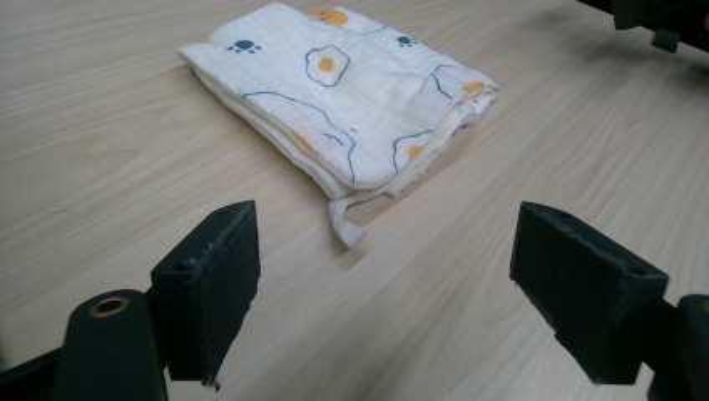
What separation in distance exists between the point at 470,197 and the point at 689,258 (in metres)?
0.109

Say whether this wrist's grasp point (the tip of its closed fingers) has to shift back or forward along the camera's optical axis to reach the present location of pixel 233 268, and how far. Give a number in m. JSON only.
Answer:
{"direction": "back", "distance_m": 0.034}

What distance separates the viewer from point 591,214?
187mm

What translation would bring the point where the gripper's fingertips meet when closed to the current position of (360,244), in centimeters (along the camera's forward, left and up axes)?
(4.4, 0.7, -1.2)

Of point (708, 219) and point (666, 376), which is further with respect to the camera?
point (708, 219)

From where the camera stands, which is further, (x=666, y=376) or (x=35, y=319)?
(x=35, y=319)

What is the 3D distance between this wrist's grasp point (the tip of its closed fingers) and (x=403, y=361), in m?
0.052

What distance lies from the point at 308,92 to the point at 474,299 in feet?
0.435

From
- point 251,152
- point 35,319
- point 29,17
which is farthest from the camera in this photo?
point 29,17

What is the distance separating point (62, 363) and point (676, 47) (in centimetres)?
46.9

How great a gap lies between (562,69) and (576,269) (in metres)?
0.271

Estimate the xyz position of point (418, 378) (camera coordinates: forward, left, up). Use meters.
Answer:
(0.125, -0.022, -0.062)

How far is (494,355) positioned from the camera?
134 mm

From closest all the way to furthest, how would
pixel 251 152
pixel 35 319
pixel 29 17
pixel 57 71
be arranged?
pixel 35 319 < pixel 251 152 < pixel 57 71 < pixel 29 17

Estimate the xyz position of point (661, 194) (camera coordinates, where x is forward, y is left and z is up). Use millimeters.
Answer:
(204, -174, 3)

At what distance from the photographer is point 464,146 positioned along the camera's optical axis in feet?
0.689

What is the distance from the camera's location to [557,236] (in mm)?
81

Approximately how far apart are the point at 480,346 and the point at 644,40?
0.369m

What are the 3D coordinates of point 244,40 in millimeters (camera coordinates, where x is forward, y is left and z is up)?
(210, 64, 93)

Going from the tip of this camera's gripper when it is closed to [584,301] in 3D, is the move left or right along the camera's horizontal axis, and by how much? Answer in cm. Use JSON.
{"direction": "right", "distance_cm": 3.8}

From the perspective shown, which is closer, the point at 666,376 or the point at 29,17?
the point at 666,376

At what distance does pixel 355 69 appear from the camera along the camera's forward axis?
209 mm

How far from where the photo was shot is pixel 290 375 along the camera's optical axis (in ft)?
0.397

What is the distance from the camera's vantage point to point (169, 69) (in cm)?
22.0

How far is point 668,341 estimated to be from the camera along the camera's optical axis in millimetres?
63

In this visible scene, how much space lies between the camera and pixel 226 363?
0.121 m

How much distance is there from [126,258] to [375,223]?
0.102m
